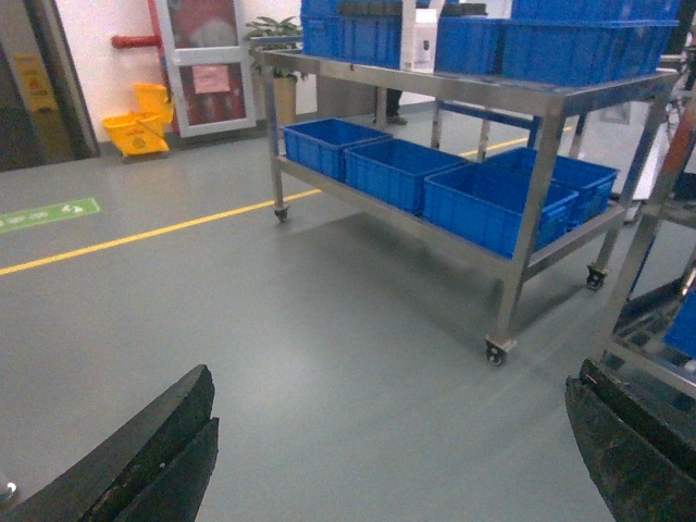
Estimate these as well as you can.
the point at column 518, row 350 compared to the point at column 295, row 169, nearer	The point at column 518, row 350.
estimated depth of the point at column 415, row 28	146 cm.
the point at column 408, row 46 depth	151 cm.
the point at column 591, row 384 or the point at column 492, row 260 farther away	The point at column 492, row 260.
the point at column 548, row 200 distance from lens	157 cm.
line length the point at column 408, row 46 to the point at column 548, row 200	73 cm.
